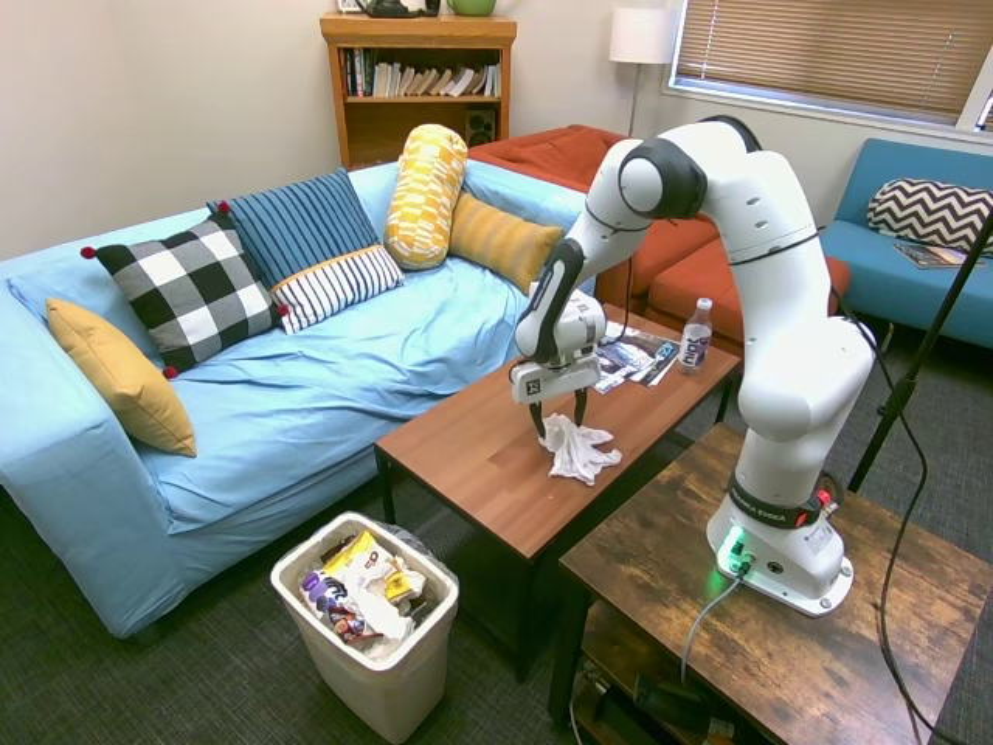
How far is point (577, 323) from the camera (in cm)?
111.4
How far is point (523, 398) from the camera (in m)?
1.262
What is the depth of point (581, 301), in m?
1.143
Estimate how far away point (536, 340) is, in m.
1.088
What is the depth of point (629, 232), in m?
0.948
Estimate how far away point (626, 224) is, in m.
0.936
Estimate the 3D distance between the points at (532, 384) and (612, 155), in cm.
50.1
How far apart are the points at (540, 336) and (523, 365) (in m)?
0.185
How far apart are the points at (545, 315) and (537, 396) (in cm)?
25.9
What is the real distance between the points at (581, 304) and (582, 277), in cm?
14.1
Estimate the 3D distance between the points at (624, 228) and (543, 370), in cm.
39.3
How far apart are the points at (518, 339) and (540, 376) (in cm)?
16.5
